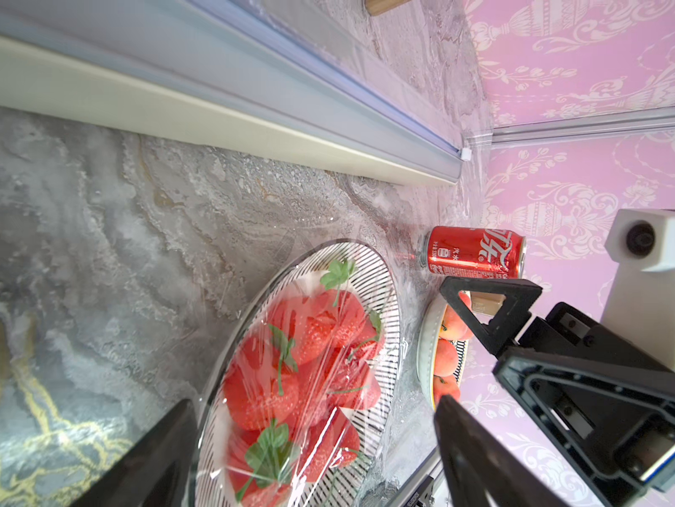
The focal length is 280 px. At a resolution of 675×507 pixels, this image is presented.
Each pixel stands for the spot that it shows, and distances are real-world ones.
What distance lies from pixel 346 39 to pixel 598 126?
2.665ft

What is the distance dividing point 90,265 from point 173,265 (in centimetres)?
3.3

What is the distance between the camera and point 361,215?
0.906 ft

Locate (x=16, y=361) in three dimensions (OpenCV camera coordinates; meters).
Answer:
(-0.116, 0.037, 0.095)

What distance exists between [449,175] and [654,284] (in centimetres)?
15.6

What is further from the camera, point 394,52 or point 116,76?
point 394,52

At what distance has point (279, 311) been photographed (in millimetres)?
160

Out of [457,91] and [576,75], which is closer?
[457,91]

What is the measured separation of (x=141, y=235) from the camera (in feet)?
0.41

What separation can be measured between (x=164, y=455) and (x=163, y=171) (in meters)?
0.11

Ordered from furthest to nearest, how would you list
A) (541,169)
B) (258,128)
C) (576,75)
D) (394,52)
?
(541,169) > (576,75) > (394,52) > (258,128)

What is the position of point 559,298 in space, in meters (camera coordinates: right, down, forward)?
(0.502, 0.096, 0.688)

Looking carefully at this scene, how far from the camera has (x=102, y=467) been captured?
0.12 m

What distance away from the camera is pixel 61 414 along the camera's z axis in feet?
0.35

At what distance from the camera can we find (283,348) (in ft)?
0.51

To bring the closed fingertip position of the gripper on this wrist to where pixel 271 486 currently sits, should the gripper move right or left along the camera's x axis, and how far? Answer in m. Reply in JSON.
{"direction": "left", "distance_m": 0.028}

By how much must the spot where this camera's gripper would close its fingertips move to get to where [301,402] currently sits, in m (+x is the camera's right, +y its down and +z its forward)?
(-0.014, 0.030, 0.066)

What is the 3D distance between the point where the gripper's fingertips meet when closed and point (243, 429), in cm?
6.9

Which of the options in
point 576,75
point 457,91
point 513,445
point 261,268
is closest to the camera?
point 261,268

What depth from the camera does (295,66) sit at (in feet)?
0.35

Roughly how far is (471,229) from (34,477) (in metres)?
0.43

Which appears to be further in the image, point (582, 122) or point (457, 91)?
point (582, 122)

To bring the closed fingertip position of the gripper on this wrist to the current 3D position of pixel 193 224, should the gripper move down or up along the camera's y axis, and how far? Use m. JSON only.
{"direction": "up", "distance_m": 0.063}

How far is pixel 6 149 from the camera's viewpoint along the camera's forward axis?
0.09m

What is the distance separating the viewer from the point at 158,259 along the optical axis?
13.1 centimetres

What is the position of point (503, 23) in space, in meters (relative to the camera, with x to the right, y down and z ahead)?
(0.276, -0.359, 0.491)

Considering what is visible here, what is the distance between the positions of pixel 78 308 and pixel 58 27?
0.315 ft
